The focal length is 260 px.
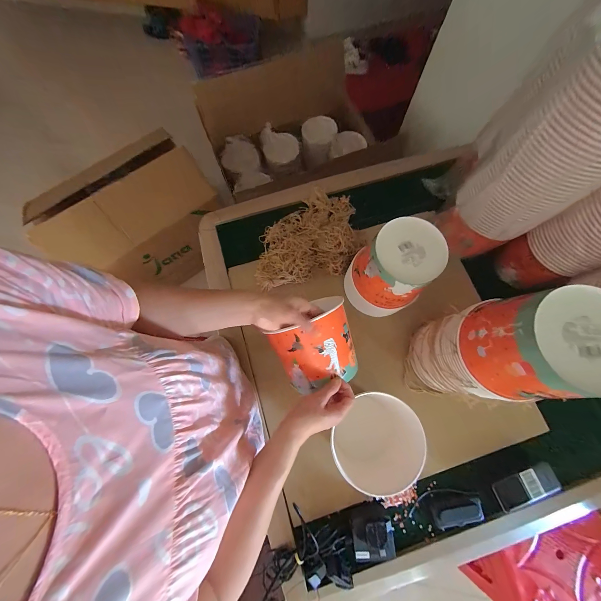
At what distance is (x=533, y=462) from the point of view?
1.776 feet

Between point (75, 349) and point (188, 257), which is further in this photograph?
point (188, 257)

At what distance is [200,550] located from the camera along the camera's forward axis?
9.24 inches

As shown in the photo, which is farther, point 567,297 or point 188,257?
point 188,257

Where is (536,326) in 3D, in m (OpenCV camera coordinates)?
(0.282, 0.031, 0.309)

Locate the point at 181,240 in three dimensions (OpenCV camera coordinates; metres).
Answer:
(-0.550, -0.277, 1.192)

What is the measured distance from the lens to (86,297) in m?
0.265

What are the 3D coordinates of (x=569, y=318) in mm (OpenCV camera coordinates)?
(328, 22, 315)

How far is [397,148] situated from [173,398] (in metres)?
1.019

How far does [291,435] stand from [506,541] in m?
0.541

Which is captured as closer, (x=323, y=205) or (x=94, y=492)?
(x=94, y=492)

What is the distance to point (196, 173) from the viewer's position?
1.071 meters

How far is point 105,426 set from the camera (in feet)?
0.689

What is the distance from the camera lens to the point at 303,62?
1.123 metres

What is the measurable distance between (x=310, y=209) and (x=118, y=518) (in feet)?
2.275

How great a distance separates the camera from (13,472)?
0.513 ft

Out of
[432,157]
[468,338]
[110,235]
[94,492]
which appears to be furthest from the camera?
[110,235]

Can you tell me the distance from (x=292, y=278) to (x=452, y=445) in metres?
0.524

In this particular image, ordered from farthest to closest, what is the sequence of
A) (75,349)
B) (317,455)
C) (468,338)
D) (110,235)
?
(110,235) > (317,455) > (468,338) > (75,349)

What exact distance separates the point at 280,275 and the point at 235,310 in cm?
27.5

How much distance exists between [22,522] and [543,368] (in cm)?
47.7

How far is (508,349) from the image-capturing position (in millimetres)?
340

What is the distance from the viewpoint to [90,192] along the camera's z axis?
1.006 m
